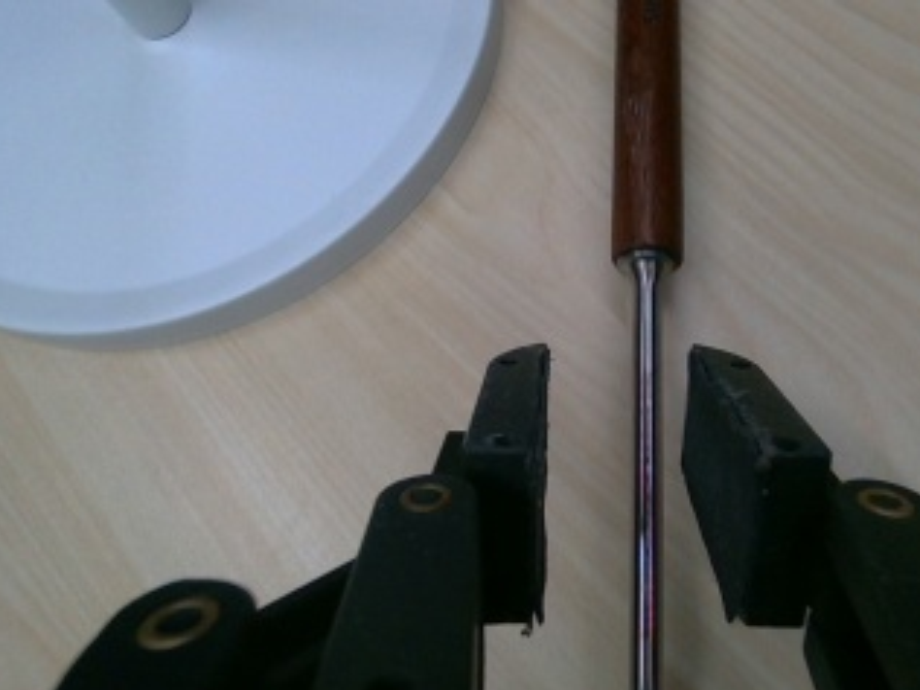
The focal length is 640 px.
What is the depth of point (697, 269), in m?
0.165
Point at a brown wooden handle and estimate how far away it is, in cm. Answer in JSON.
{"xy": [647, 193], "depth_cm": 15.2}
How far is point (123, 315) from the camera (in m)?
0.166
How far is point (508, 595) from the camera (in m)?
0.076
